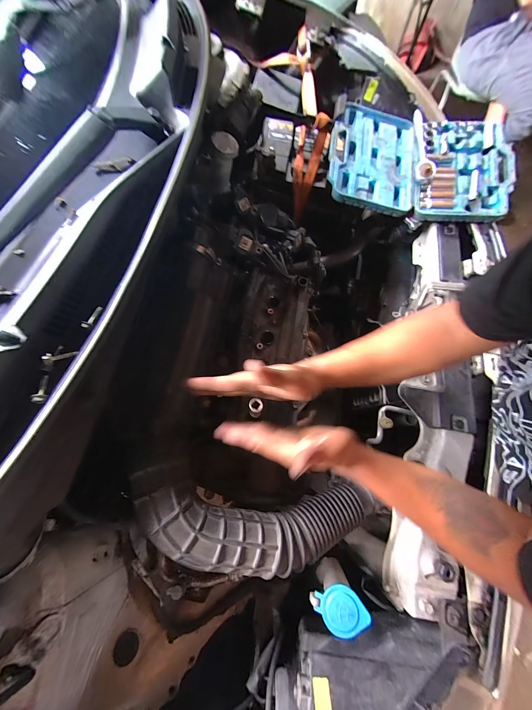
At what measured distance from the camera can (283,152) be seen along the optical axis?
59.0 centimetres

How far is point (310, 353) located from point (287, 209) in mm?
417

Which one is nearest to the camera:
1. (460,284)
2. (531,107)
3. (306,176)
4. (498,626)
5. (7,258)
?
(7,258)

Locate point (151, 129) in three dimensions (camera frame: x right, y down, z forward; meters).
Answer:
(-0.175, -0.346, 0.366)

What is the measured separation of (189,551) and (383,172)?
0.77m

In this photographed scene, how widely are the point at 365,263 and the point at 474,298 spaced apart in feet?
1.43

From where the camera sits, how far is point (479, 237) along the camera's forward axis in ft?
1.68

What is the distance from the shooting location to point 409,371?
0.33 m

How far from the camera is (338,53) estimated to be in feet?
2.08

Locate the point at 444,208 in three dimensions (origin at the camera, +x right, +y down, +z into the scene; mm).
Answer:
(383, -315, 513)

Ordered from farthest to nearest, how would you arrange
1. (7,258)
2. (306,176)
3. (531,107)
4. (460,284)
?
(531,107) → (306,176) → (460,284) → (7,258)

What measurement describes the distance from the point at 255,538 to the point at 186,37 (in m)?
0.84

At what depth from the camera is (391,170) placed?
1.770 ft

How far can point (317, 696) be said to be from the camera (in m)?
0.28

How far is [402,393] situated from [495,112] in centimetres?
175.1

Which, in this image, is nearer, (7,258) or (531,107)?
(7,258)

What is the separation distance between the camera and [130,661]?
13.77 inches

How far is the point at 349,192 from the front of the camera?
0.52m

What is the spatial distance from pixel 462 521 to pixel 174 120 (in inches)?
26.77

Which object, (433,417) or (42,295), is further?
(433,417)

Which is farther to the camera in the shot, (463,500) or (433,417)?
(433,417)

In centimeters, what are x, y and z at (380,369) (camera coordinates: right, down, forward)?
(15.9, 2.0, 33.1)

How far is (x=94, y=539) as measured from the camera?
366mm
